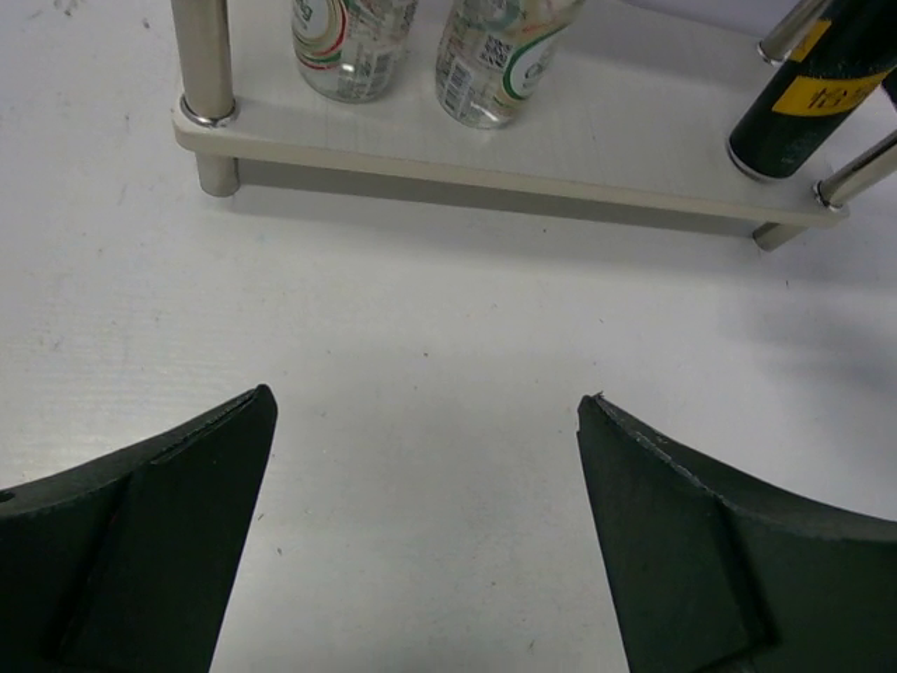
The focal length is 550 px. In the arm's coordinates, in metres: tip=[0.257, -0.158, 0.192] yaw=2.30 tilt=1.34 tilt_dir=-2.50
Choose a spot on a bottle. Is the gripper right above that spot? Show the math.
Bottle: pixel (346, 41)
Spot straight below the gripper: (333, 502)
Gap right in the image: about -0.030 m (as if seen from straight overhead; perspective puts the point's pixel right of the landing spot)
Gap up in the image: about 0.214 m
Image right, in the arm's axes = (cos(yaw), sin(yaw)) = (cos(2.30), sin(2.30)) = (-0.666, 0.746)
Image up, in the arm's axes = (-sin(yaw), cos(yaw)) = (-0.746, -0.666)
Move = gap right * image right + gap up * image up = -0.030 * (-0.666, 0.746) + 0.214 * (-0.746, -0.666) = (-0.140, -0.165) m
New position = tip + move = (0.257, -0.158) + (-0.140, -0.165) = (0.117, -0.323) m
Distance to move = sqrt((-0.140)^2 + (-0.165)^2) = 0.216 m
Lined up (within 0.02 m)? 0.216 >= 0.02, so no
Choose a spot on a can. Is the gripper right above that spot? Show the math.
Can: pixel (845, 55)
Spot straight below the gripper: (333, 502)
Gap right in the image: about 0.259 m
Gap up in the image: about 0.250 m
Image right, in the arm's axes = (cos(yaw), sin(yaw)) = (cos(2.30), sin(2.30)) = (-0.666, 0.746)
Image up, in the arm's axes = (-sin(yaw), cos(yaw)) = (-0.746, -0.666)
Move = gap right * image right + gap up * image up = 0.259 * (-0.666, 0.746) + 0.250 * (-0.746, -0.666) = (-0.359, 0.027) m
New position = tip + move = (0.257, -0.158) + (-0.359, 0.027) = (-0.102, -0.131) m
Distance to move = sqrt((-0.359)^2 + 0.027^2) = 0.360 m
Lined up (within 0.02 m)? 0.360 >= 0.02, so no
